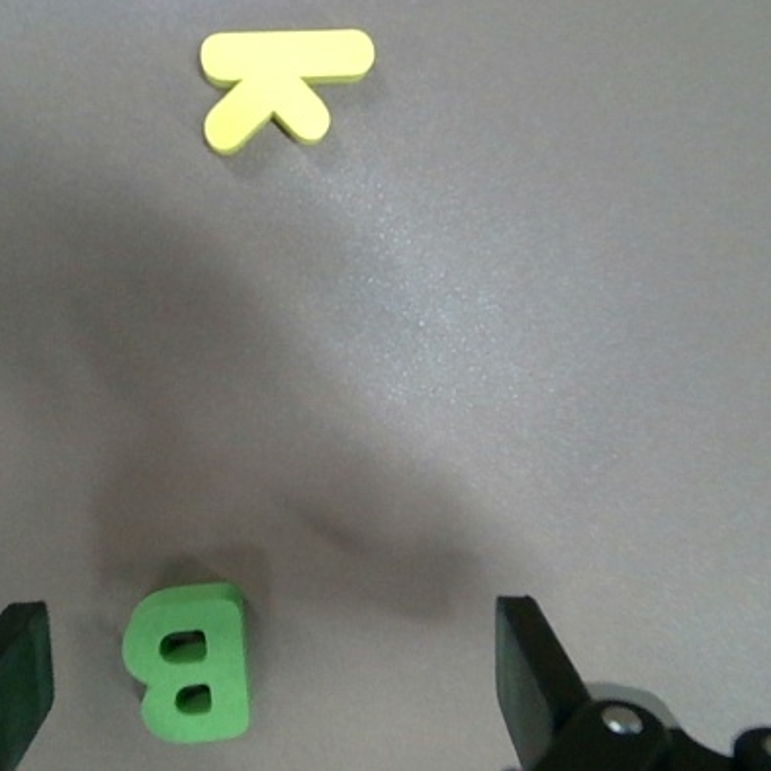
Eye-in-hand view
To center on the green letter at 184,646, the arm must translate left.
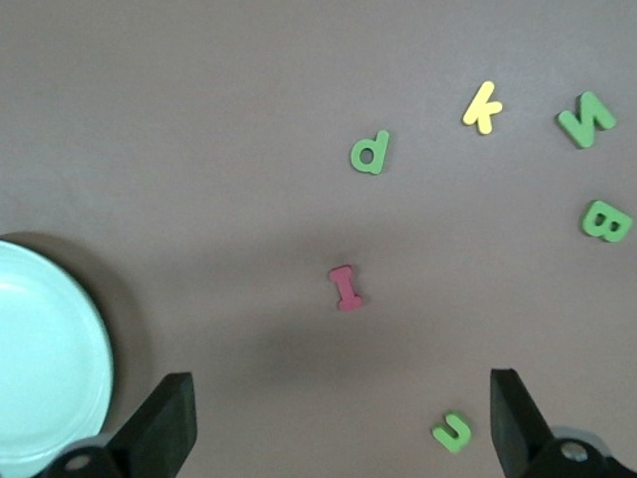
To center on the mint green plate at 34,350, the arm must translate left.
